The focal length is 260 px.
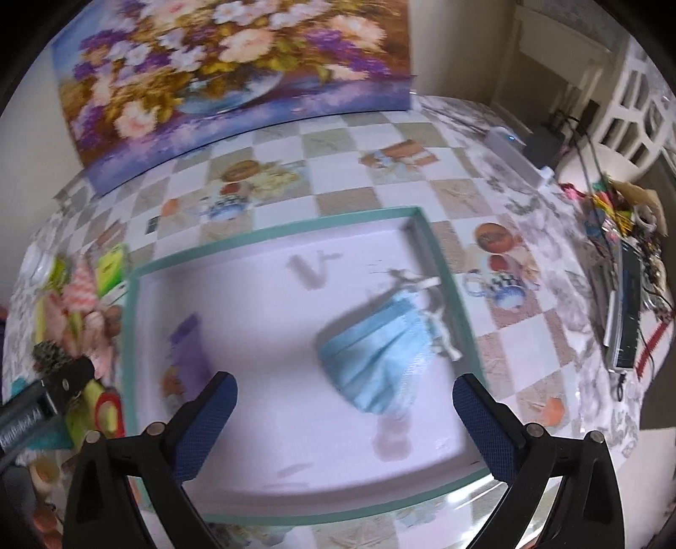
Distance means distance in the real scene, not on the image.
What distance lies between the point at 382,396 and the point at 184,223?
0.282m

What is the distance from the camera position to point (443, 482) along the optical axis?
156mm

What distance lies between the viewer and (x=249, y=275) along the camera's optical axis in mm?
227

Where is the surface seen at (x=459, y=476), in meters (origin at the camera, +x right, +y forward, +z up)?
(0.092, 0.152, -0.140)

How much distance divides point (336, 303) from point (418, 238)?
9.9 cm

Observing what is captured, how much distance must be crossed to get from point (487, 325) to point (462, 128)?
0.330 metres

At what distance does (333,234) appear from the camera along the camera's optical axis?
0.234m

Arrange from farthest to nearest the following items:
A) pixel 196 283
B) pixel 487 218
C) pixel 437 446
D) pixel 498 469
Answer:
pixel 487 218 > pixel 196 283 > pixel 437 446 > pixel 498 469

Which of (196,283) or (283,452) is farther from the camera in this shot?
(196,283)

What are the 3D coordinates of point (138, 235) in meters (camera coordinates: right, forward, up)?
(-0.268, 0.258, 0.082)

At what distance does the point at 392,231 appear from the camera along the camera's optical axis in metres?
0.242

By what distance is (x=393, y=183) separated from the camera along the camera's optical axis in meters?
0.272

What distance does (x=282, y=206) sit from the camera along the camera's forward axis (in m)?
0.260

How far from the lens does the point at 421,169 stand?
0.922ft

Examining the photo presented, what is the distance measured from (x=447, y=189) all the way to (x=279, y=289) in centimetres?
22.1

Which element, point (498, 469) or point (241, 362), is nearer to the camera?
point (498, 469)

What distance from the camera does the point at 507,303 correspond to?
0.217 metres

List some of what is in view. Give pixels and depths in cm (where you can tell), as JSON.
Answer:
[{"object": "clutter", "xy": [621, 237]}, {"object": "face mask", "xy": [380, 355], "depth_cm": 17.6}]
